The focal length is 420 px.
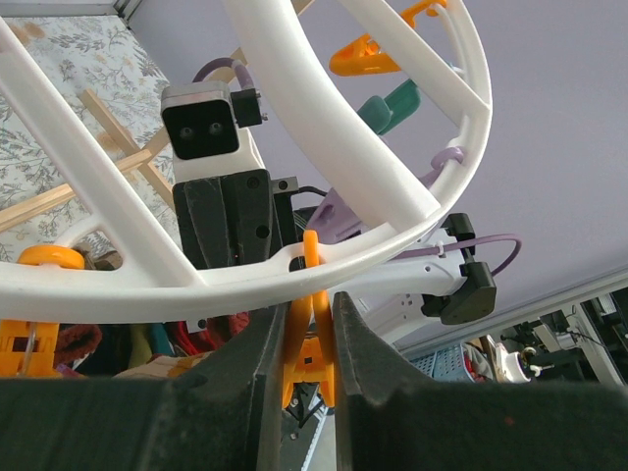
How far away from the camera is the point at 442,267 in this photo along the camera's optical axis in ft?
1.424

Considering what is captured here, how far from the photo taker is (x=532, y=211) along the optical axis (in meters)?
0.819

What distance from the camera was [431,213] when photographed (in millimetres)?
142

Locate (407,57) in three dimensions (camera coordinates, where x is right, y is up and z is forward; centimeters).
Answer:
(4.1, 7.8, 18.4)

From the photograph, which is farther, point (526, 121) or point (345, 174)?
point (526, 121)

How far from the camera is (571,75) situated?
69.8 centimetres

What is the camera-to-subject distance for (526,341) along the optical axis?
1.243 m

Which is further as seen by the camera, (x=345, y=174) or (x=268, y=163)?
(x=268, y=163)

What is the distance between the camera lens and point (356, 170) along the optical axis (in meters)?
0.141

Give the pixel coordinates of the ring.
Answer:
[94, 285]

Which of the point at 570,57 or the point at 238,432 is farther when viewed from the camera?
the point at 570,57

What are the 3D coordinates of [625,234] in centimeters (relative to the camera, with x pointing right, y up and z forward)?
(58.8, 0.2, 78.3)

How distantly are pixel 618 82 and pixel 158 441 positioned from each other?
0.870 metres

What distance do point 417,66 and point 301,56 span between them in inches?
2.87

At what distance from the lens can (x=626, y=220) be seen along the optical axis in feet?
2.528

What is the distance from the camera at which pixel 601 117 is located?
71.1 centimetres

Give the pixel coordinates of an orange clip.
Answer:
(309,344)

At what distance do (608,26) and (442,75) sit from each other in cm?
67.5

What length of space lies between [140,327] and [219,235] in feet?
0.782
